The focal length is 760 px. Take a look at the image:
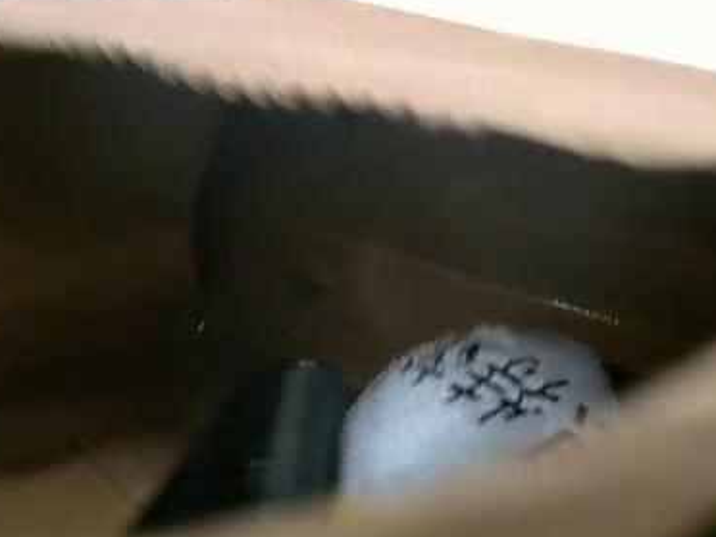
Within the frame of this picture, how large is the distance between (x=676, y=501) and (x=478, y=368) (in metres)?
0.024

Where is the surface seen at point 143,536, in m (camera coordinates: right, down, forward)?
(-0.018, 0.022, 0.063)

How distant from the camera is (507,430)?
0.077 metres

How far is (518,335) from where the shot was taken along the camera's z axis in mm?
90

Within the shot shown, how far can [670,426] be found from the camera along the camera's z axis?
72 mm

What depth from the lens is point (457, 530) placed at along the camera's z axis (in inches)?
2.39

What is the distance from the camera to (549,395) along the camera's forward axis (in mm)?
80

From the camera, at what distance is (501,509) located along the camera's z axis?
62 mm

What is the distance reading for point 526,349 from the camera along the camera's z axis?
0.086m

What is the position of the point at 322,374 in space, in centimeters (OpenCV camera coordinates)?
(-0.4, 1.2, 8.2)

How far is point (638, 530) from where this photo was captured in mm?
65

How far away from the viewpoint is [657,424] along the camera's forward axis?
0.072m

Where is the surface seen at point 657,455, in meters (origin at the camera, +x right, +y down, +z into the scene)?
(0.028, 0.017, 0.069)
